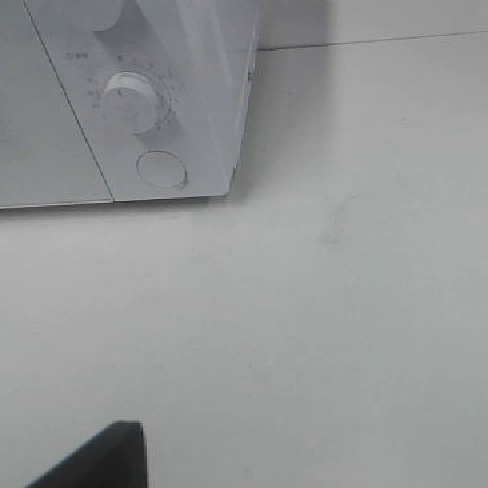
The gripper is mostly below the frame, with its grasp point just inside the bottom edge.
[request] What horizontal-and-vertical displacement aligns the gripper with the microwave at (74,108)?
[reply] Left: 175 mm; up: 27 mm
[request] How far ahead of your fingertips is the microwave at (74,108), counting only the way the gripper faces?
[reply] 381 mm
